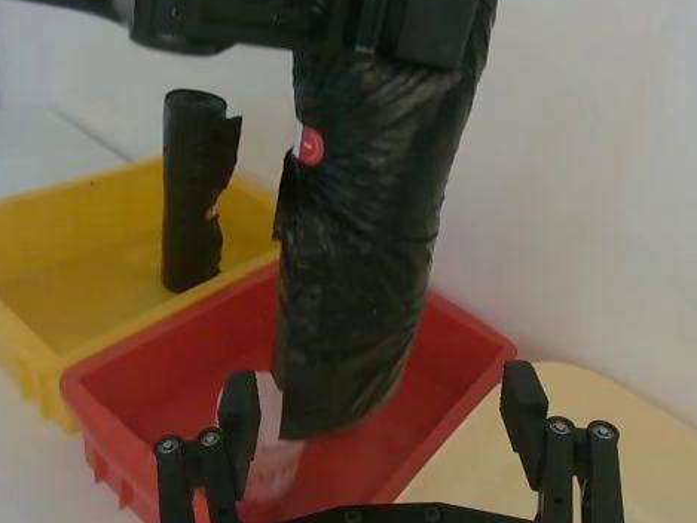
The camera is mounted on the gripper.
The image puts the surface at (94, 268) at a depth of 49 centimetres.
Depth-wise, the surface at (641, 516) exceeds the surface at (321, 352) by 18 centimetres.
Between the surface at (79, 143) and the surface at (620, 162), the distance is 56 centimetres.
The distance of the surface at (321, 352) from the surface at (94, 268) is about 36 centimetres.
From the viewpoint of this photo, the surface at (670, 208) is 33 centimetres away.
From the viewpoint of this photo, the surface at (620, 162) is 34 centimetres away.
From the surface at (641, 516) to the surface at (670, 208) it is 20 centimetres.
